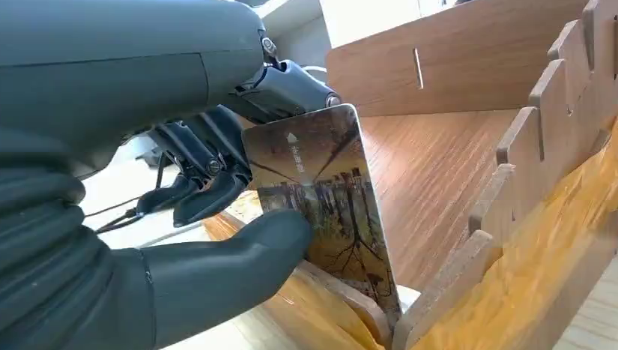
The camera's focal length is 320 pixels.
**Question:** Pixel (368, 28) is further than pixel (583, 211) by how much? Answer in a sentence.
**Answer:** Pixel (368, 28) sits deeper in the scene than pixel (583, 211), by 320 millimeters.

